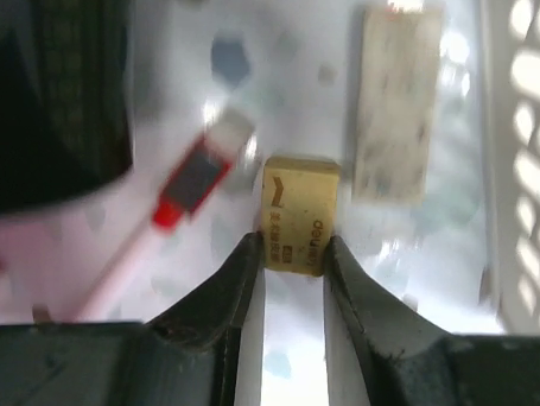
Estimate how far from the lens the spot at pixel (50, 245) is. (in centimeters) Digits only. 16.6
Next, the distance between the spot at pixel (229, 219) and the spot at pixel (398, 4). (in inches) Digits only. 3.2
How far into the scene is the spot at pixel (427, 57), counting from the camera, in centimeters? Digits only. 12.1
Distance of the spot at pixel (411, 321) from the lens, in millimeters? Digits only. 76
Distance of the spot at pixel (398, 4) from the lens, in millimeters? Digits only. 122
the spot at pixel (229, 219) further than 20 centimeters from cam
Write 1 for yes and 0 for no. 0
